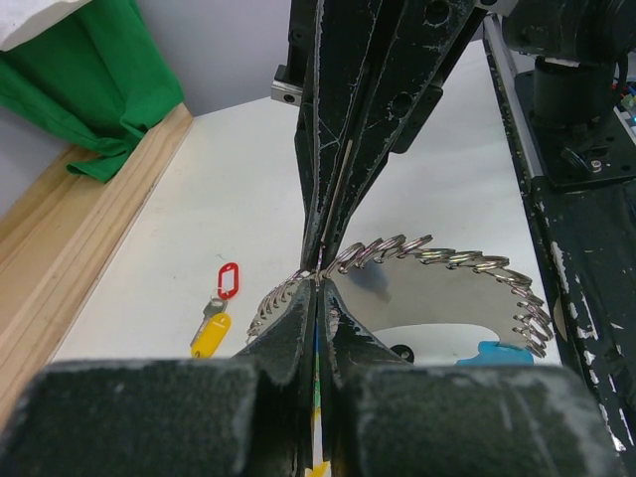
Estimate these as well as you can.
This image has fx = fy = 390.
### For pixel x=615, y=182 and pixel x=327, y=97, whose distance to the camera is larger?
pixel x=615, y=182

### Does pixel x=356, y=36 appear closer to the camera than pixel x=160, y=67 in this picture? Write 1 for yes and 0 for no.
1

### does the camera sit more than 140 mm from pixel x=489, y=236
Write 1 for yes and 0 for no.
1

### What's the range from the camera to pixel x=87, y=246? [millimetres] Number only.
476

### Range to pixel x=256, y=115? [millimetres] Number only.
649

